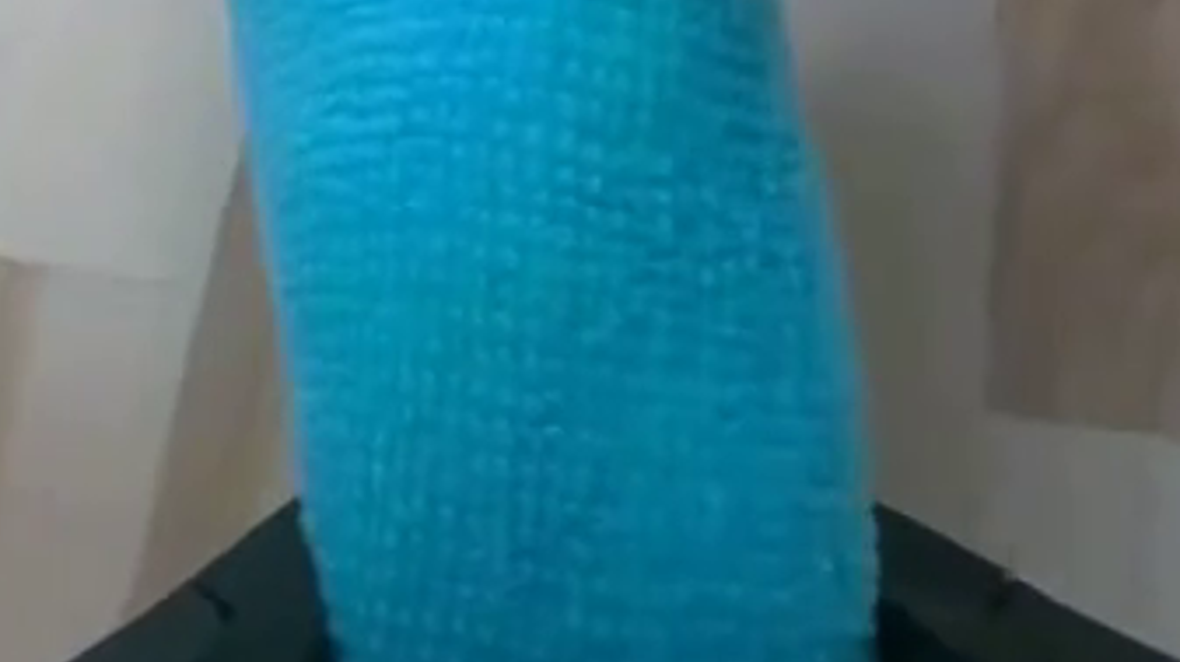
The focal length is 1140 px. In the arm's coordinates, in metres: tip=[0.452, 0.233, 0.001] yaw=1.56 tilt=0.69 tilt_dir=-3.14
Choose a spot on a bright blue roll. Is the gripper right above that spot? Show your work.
Bright blue roll: pixel (568, 341)
Where the gripper would land: (557, 474)
Offset right in the picture ≈ -0.001 m
Offset up in the picture ≈ 0.004 m
Picture right, in the arm's axes = (cos(yaw), sin(yaw)) = (cos(1.56), sin(1.56)) = (0.011, 1.000)
Picture up, in the arm's axes = (-sin(yaw), cos(yaw)) = (-1.000, 0.011)
Move = offset right × picture right + offset up × picture up = -0.001 × (0.011, 1.000) + 0.004 × (-1.000, 0.011) = (-0.004, -0.001) m
New position = tip + move = (0.452, 0.233) + (-0.004, -0.001) = (0.448, 0.232) m
Distance to move = √((-0.004)² + (-0.001)²) = 0.004 m
Lined up (within 0.02 m)? 0.004 < 0.02, so yes
